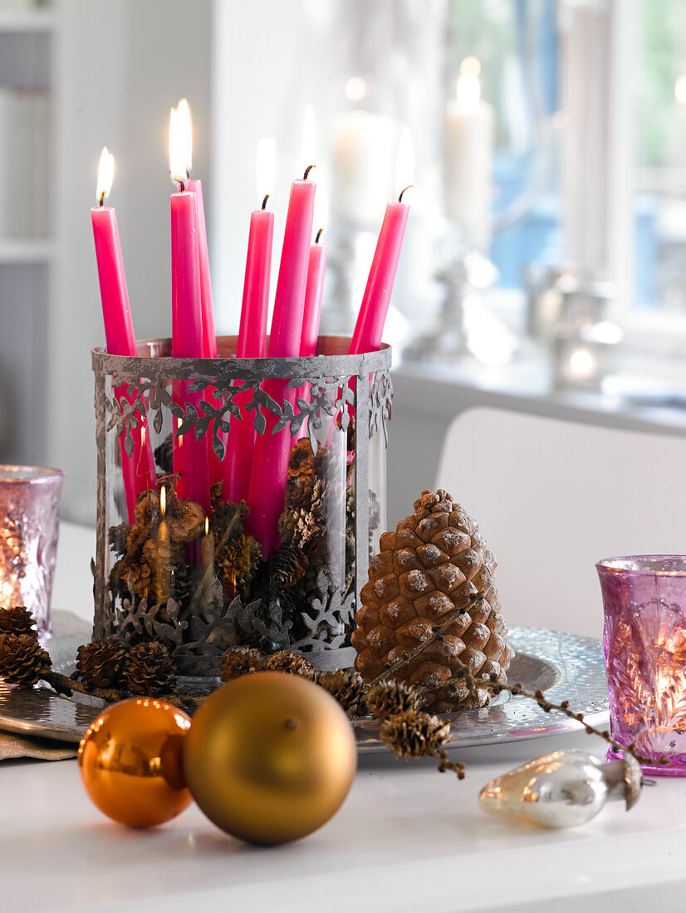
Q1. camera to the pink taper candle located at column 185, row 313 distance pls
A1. 103.0 centimeters.

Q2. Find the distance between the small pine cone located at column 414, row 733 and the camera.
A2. Maybe 90.7 centimeters.

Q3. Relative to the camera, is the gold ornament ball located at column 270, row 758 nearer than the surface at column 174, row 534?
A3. Yes

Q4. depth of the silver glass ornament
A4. Roughly 85.8 centimeters from the viewpoint.

